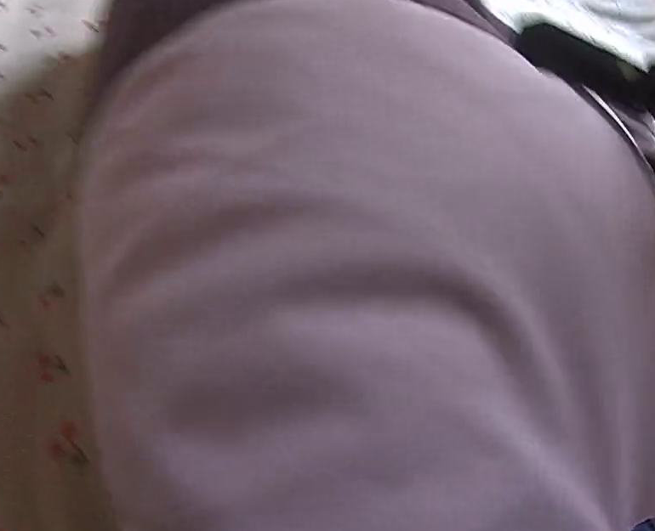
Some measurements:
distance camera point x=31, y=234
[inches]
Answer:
8.2
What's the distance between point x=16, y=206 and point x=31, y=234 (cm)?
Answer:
1.9
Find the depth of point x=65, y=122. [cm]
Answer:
24.7
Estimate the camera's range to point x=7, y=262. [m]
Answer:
0.197
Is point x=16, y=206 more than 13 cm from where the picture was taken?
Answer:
Yes.
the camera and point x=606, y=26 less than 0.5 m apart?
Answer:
No.
